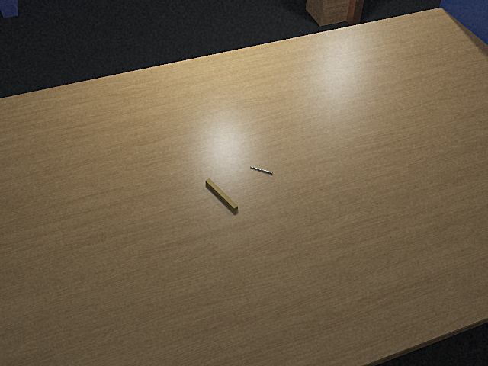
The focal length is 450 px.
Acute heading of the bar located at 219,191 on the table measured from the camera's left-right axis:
50 deg
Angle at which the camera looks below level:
50 deg
